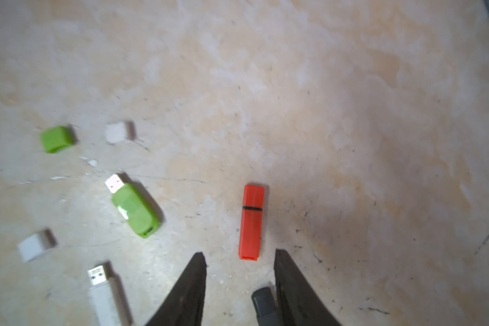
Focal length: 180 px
Operator: how do i move the hand so it points straight at the green cap @ (55, 138), left/right and up/down
In inches, please. Count right and down as positive.
Robot: -6.1, -1.4
Operator: how far is the green USB cover @ (134, 209) in front of gripper along the direction its pointing
In inches, please.
Robot: 2.2
Operator: left or right of the jaws: the green USB cover @ (134, 209)
Robot: left
